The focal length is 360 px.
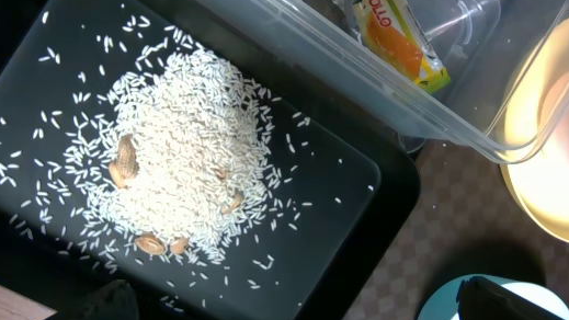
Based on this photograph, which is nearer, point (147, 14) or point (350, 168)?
point (147, 14)

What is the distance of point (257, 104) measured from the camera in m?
0.247

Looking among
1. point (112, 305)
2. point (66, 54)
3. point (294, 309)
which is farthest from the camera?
point (294, 309)

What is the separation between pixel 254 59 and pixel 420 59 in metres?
0.112

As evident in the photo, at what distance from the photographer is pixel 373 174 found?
10.40 inches

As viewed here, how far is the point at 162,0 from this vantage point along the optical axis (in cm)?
22.7

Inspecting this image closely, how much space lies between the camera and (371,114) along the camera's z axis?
0.243 metres

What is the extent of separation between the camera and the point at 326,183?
25.9 cm

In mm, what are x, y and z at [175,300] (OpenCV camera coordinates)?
(-76, 99, 247)

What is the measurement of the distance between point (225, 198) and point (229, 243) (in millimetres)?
32

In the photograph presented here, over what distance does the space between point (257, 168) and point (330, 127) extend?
60 mm

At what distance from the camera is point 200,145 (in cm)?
24.2

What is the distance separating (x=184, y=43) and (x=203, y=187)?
9.6cm

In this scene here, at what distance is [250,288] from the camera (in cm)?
25.5

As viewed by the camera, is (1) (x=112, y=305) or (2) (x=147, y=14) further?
(2) (x=147, y=14)

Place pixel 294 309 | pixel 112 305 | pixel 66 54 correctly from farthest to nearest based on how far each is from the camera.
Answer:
pixel 294 309
pixel 66 54
pixel 112 305

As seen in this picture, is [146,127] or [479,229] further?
[479,229]

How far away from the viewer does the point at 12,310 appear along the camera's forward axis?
0.230 metres

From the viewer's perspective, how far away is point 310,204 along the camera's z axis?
0.845 ft

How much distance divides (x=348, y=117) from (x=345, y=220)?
3.01 inches

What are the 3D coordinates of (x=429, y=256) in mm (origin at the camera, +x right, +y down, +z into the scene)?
(115, 77, 275)

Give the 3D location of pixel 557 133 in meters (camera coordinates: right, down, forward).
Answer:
(0.203, -0.020, 0.258)

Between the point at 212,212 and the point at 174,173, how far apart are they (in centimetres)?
3.6
